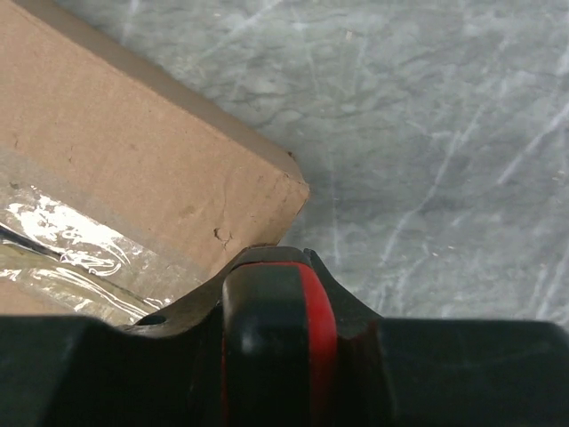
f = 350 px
Operator: So how far away from us is point (180, 31) in this picture in millimetres?
Robot: 218 millimetres.
Operator: So how far away from us is point (409, 246) in this picture in millimetres?
Robot: 264 millimetres.
Operator: So how far away from us is point (94, 147) in this picture in millimetres?
Robot: 133 millimetres.
Operator: So how far away from us is point (449, 233) in this picture in millimetres?
Robot: 263 millimetres.
Operator: So how far away from us is point (393, 307) in this picture in millimetres?
Robot: 277 millimetres.
Operator: So how far away from us is point (398, 248) in this picture in millimetres?
Robot: 264 millimetres.
Operator: From this vantage point, how far off is point (107, 168) in millimetres?
Robot: 135 millimetres.
Operator: Please give distance of point (393, 307) from point (94, 147). Use millimetres.
Robot: 236 millimetres.
